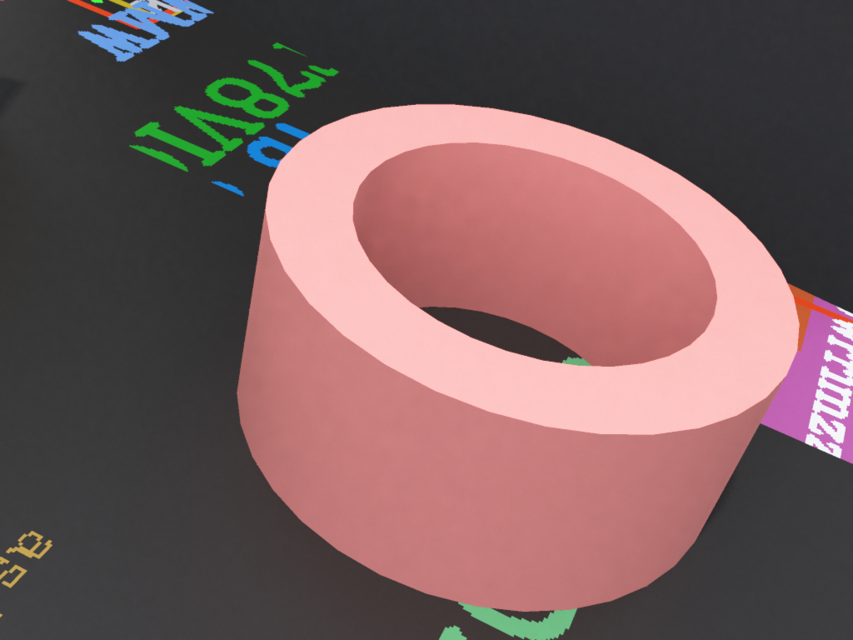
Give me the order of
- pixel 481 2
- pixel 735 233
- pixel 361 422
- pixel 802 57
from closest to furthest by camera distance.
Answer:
1. pixel 361 422
2. pixel 735 233
3. pixel 802 57
4. pixel 481 2

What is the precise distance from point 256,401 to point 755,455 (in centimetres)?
12.1

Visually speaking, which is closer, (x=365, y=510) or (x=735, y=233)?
(x=365, y=510)

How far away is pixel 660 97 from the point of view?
1.066 feet

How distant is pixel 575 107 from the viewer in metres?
0.340

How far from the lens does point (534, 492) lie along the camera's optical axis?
0.196 metres

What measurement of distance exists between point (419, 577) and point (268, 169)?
14.6cm

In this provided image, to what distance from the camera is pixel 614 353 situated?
273 mm

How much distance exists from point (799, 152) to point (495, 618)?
0.169 metres

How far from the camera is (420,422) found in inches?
7.55

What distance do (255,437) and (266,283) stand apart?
0.113 ft

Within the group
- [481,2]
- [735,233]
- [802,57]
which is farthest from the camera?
[481,2]

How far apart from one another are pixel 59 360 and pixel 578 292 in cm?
12.2

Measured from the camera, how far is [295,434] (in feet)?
0.702

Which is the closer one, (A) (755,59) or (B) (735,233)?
(B) (735,233)

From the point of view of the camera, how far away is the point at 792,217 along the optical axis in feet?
1.058

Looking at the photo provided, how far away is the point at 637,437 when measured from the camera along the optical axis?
0.623 feet

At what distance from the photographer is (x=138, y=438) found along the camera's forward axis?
229 millimetres

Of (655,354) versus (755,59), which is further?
(755,59)

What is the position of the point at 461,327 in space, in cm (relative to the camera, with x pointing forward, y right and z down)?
(28.2, 0.9, 0.2)

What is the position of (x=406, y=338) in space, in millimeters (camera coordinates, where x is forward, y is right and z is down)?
(196, -3, 3)

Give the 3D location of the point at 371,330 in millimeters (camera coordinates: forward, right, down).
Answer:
(195, -10, 2)

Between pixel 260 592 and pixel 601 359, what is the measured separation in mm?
110
